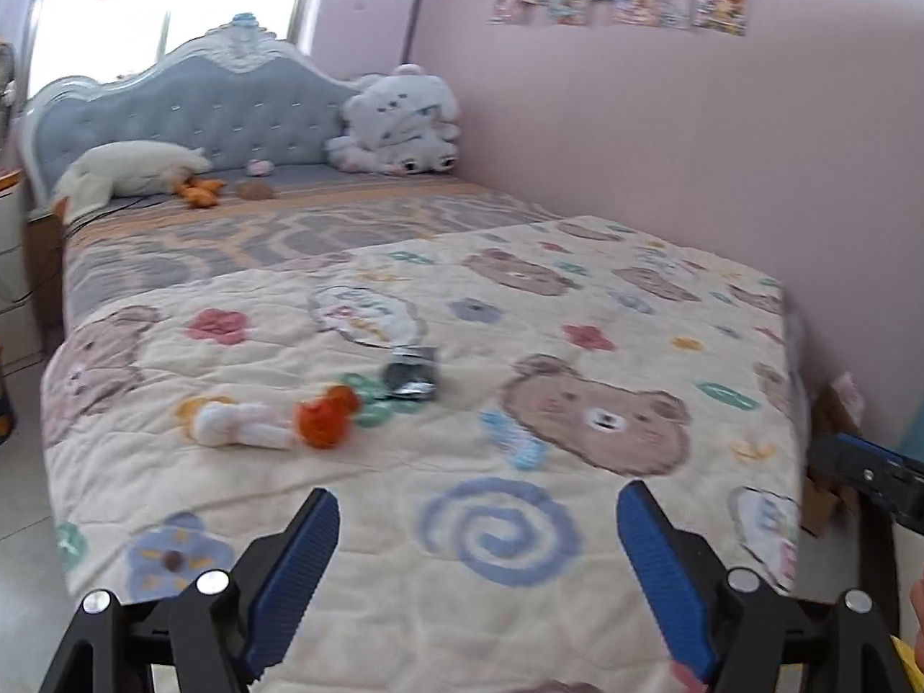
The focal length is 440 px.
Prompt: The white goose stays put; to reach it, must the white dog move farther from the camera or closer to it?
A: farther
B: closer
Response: B

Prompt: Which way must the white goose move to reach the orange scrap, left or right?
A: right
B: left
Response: A

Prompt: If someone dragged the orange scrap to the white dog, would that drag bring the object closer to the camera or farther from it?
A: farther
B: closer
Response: A

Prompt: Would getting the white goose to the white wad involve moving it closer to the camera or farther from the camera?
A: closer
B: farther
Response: A

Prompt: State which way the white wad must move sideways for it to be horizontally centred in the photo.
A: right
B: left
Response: A

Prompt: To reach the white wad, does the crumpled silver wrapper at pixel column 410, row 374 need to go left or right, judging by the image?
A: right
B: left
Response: B

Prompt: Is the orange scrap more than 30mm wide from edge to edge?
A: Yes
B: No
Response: A

